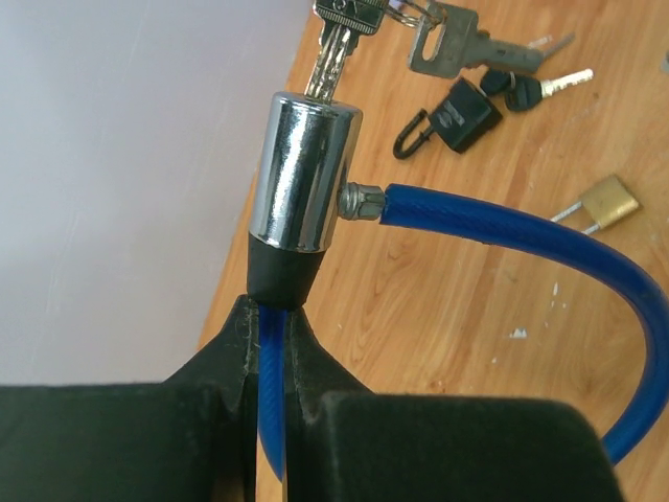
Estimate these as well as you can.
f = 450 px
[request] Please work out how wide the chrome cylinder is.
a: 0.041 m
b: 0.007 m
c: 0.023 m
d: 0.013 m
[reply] c: 0.023 m
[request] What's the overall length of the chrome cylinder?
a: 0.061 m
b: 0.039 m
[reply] b: 0.039 m
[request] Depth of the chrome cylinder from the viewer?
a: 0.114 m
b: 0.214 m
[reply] a: 0.114 m
